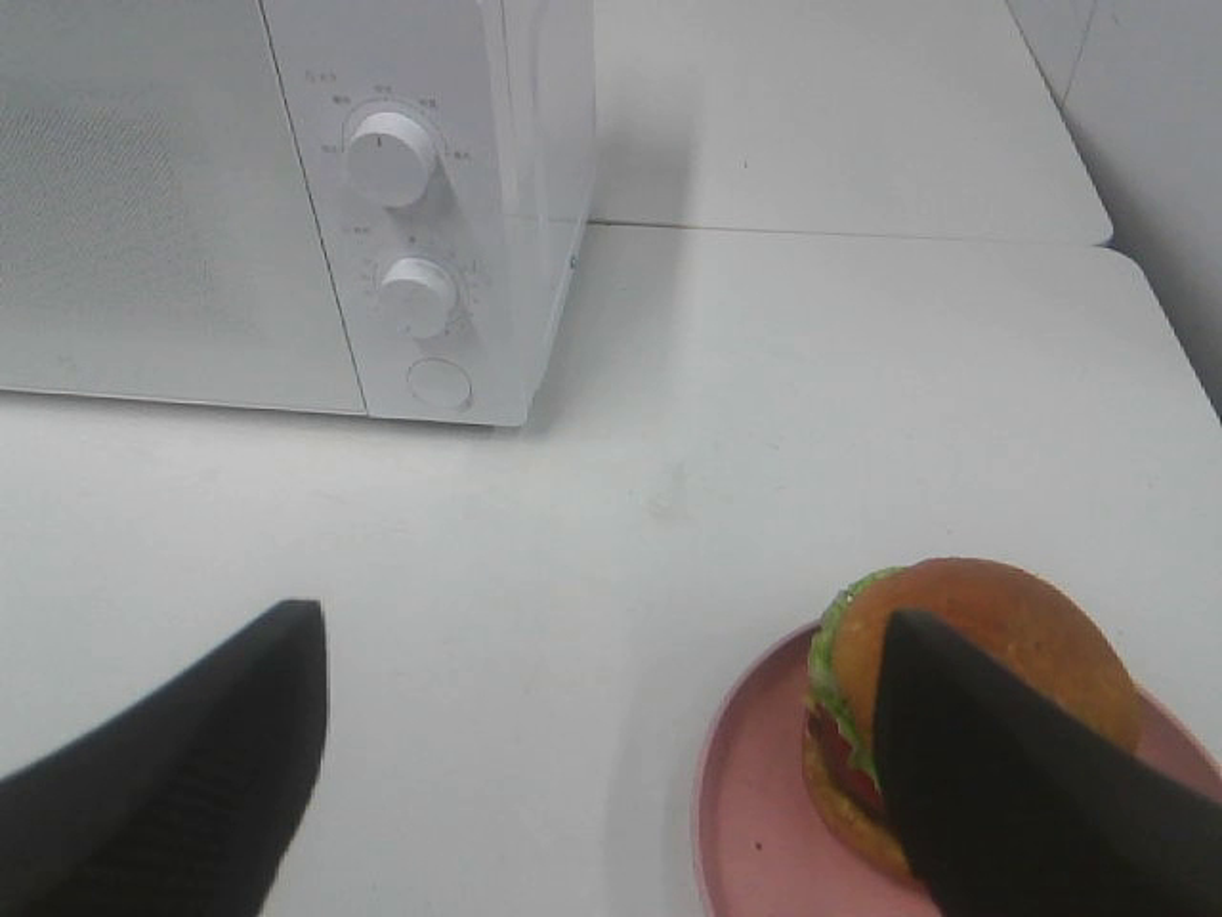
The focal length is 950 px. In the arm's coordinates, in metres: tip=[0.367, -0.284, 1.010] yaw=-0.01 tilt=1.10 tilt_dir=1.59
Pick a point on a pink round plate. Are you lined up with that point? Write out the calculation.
Pink round plate: at (770, 860)
Going straight down, the gripper lands: below the image
Error right in the image ≈ 0.048 m
Error up in the image ≈ 0.064 m
Image right, in the arm's axes = (cos(yaw), sin(yaw)) = (cos(-0.01), sin(-0.01)) = (1.000, -0.010)
Image up, in the arm's axes = (-sin(yaw), cos(yaw)) = (0.010, 1.000)
Move = error right × image right + error up × image up = 0.048 × (1.000, -0.010) + 0.064 × (0.010, 1.000) = (0.049, 0.064) m
Target = tip + move = (0.367, -0.284) + (0.049, 0.064) = (0.416, -0.220) m
Length of the move = √(0.049² + 0.064²) = 0.081 m
Lined up (within 0.02 m)? 0.081 ≥ 0.02, so no
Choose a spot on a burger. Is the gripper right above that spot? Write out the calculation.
Burger: at (837, 749)
Going straight down, the gripper lands: below the image
Error right in the image ≈ 0.072 m
Error up in the image ≈ 0.088 m
Image right, in the arm's axes = (cos(yaw), sin(yaw)) = (cos(-0.01), sin(-0.01)) = (1.000, -0.010)
Image up, in the arm's axes = (-sin(yaw), cos(yaw)) = (0.010, 1.000)
Move = error right × image right + error up × image up = 0.072 × (1.000, -0.010) + 0.088 × (0.010, 1.000) = (0.073, 0.087) m
Target = tip + move = (0.367, -0.284) + (0.073, 0.087) = (0.440, -0.197) m
Length of the move = √(0.073² + 0.087²) = 0.114 m
Lined up (within 0.02 m)? 0.114 ≥ 0.02, so no
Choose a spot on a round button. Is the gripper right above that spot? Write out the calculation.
Round button: at (388, 151)
Going straight down, the gripper lands: below the image
Error right in the image ≈ -0.097 m
Error up in the image ≈ 0.307 m
Image right, in the arm's axes = (cos(yaw), sin(yaw)) = (cos(-0.01), sin(-0.01)) = (1.000, -0.010)
Image up, in the arm's axes = (-sin(yaw), cos(yaw)) = (0.010, 1.000)
Move = error right × image right + error up × image up = -0.097 × (1.000, -0.010) + 0.307 × (0.010, 1.000) = (-0.094, 0.308) m
Target = tip + move = (0.367, -0.284) + (-0.094, 0.308) = (0.273, 0.024) m
Length of the move = √((-0.094)² + 0.308²) = 0.322 m
Lined up (within 0.02 m)? 0.322 ≥ 0.02, so no
